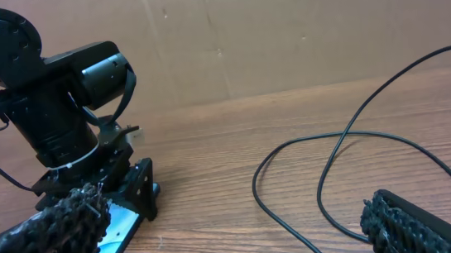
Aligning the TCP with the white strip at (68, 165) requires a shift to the left.
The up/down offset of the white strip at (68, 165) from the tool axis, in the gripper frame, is 11 centimetres down.
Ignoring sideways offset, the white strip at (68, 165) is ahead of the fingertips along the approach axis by 16 centimetres.
